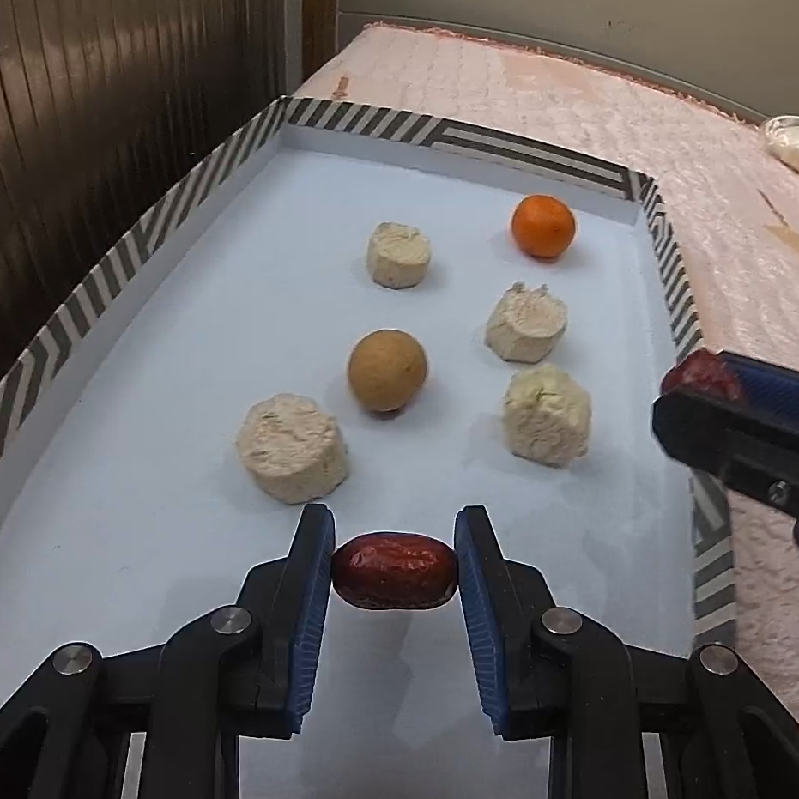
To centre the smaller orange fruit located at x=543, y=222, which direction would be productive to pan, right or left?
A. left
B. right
B. right
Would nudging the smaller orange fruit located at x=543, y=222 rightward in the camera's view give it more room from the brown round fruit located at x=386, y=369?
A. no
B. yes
B. yes
